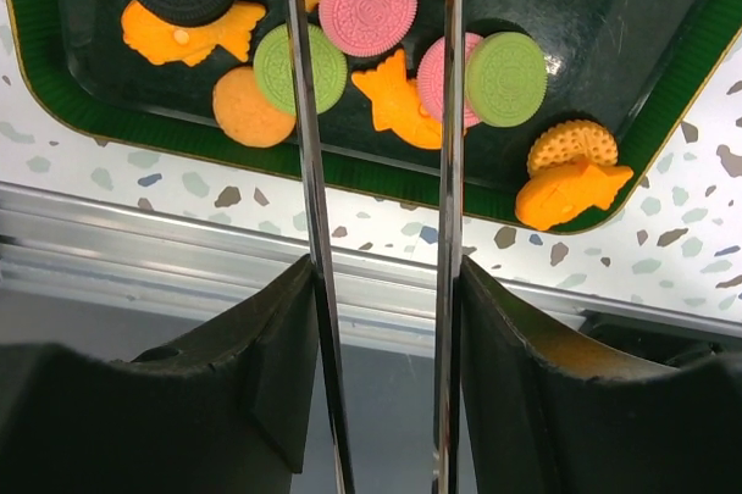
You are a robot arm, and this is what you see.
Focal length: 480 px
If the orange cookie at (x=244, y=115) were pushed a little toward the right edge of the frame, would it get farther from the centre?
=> no
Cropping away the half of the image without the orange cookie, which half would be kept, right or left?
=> left
